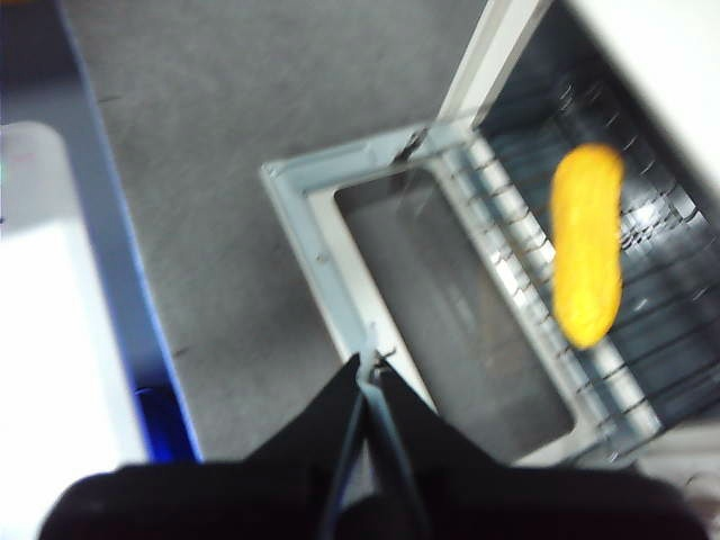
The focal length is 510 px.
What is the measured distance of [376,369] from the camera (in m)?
0.116

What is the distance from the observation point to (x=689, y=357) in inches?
14.54

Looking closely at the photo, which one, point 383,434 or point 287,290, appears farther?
point 287,290

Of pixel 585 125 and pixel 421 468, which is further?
pixel 585 125

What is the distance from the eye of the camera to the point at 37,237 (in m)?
0.359

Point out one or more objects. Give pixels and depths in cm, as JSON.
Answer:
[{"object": "corn", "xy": [587, 242], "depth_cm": 30.3}]

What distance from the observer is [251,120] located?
1.398 ft

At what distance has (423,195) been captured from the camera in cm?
42.8

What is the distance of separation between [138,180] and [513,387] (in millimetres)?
322

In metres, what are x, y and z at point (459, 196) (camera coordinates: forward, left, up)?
(0.401, -0.072, 0.057)

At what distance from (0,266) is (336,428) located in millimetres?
358

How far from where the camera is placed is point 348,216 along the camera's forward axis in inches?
16.04

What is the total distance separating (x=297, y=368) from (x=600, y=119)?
0.325 m

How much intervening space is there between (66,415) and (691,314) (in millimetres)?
444

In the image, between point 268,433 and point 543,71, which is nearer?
point 268,433

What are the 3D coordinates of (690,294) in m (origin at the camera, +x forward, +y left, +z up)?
(0.395, -0.249, -0.020)

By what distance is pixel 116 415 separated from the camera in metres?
0.324

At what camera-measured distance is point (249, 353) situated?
1.159 feet
